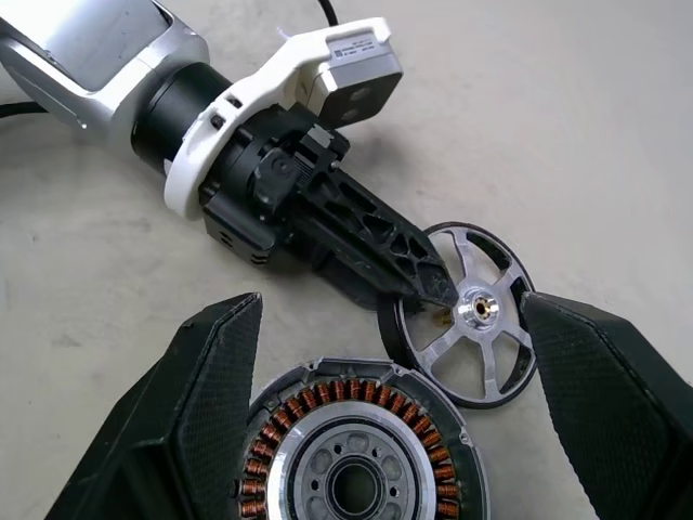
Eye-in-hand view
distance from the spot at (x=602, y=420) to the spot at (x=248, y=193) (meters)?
approx. 0.121 m

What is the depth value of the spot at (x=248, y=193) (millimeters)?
approx. 151 mm

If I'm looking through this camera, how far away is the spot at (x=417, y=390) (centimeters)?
approx. 16.2 cm

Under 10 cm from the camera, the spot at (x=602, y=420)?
yes

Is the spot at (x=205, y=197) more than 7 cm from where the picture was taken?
yes

